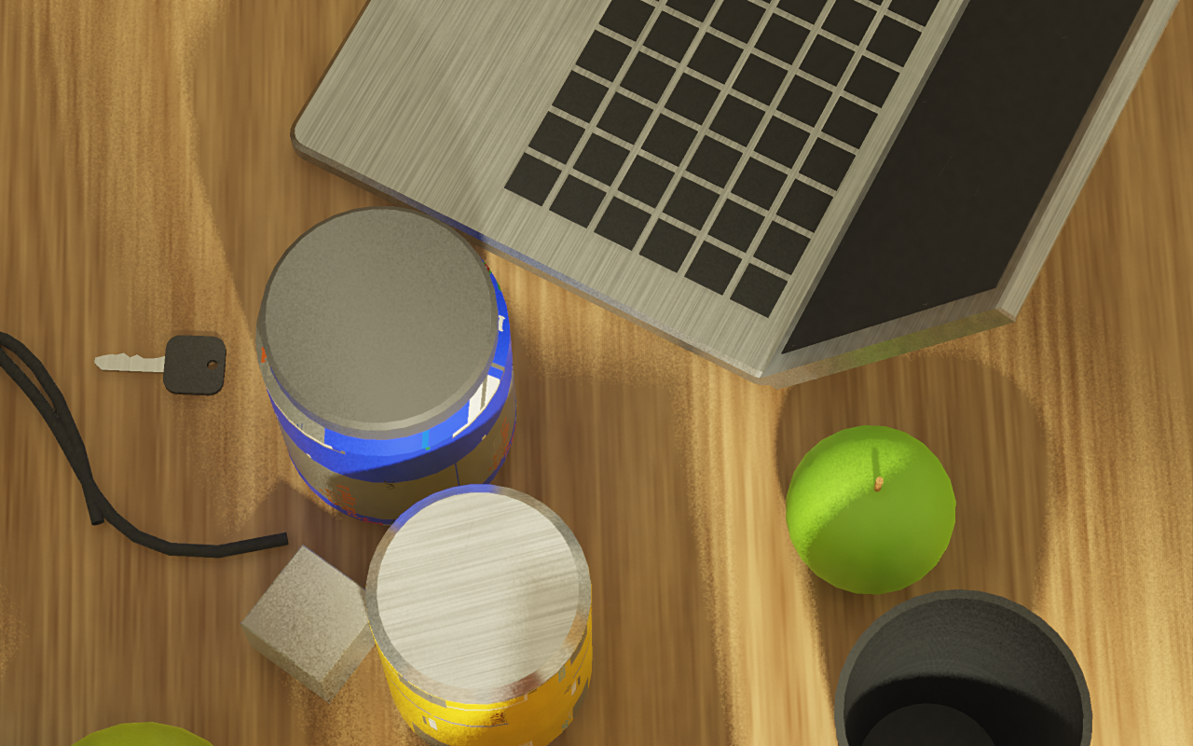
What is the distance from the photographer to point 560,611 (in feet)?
3.232

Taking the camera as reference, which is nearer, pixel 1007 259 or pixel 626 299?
pixel 1007 259

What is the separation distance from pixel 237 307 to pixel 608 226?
14.2cm

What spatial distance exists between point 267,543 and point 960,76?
30.5cm

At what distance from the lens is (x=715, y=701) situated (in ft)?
3.568

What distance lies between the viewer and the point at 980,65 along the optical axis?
3.581ft

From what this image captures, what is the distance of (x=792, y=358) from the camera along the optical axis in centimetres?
109.2

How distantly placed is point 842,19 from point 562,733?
29.4 centimetres

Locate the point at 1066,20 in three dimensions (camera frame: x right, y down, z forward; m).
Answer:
(0.161, -0.120, 1.035)

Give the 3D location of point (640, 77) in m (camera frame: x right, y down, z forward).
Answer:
(0.017, -0.112, 1.149)

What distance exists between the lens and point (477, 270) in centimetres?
101.6

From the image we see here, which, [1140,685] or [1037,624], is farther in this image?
[1140,685]

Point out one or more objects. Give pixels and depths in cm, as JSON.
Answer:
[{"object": "block", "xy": [312, 624], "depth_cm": 106.0}]

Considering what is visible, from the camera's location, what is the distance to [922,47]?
1154mm

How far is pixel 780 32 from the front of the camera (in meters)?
1.155

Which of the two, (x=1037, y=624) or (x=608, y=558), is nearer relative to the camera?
(x=1037, y=624)

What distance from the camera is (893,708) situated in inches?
42.45

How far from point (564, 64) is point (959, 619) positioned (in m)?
0.281
